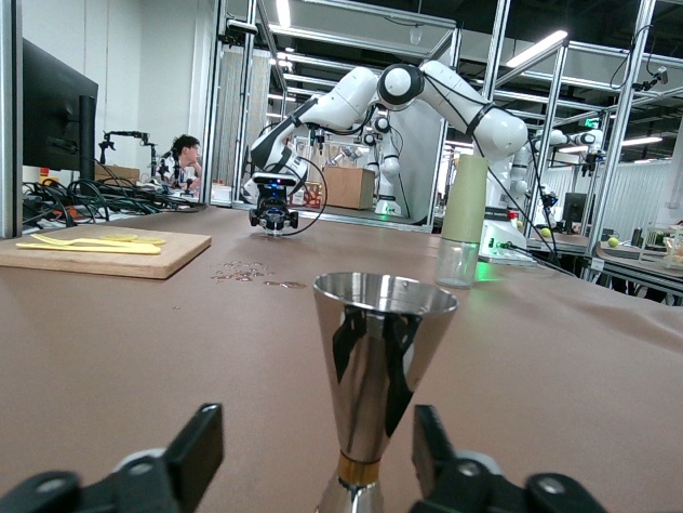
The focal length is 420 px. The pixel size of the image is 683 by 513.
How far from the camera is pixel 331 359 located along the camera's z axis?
0.129m

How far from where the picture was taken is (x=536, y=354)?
0.442m

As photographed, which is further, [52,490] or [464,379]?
[464,379]

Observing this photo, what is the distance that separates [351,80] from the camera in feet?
3.936

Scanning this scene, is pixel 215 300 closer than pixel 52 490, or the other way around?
pixel 52 490

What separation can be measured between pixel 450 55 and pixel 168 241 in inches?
86.78

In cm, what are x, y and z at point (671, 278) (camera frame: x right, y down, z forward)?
(118.9, 8.0, 148.3)

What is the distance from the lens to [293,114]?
118.7cm

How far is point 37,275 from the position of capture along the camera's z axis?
50.0 cm

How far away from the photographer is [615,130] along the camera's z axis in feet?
6.059

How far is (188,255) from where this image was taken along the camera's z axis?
67.1cm

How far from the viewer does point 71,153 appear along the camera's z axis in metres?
1.331

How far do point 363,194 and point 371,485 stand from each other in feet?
10.854

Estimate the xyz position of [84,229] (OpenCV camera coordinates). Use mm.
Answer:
(-462, -48, 753)

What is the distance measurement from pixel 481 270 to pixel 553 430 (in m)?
0.734

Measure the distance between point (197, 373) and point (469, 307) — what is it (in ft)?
1.383

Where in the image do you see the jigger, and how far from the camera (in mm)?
(378, 354), 118 mm

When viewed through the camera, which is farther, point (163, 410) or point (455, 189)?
point (455, 189)
